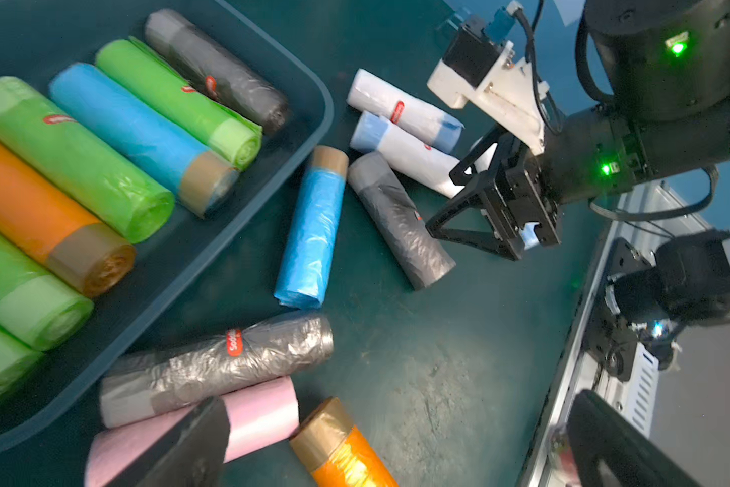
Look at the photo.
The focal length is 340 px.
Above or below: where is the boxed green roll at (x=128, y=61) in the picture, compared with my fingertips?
Above

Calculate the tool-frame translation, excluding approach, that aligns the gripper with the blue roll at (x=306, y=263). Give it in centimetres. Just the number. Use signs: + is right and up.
[-7.7, -8.5]

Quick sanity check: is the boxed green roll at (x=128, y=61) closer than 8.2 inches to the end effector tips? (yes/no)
No

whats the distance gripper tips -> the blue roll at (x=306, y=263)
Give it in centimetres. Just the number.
21.5

